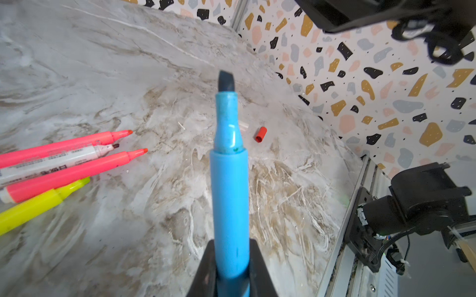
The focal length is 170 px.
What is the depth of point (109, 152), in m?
0.20
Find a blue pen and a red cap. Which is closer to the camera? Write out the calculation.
Blue pen: pixel (228, 155), depth ≈ 5.9 cm
Red cap: pixel (263, 130), depth ≈ 36.5 cm
Compare the depths: 5.9 < 36.5
Answer: blue pen
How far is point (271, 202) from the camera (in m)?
0.28
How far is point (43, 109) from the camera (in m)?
0.20
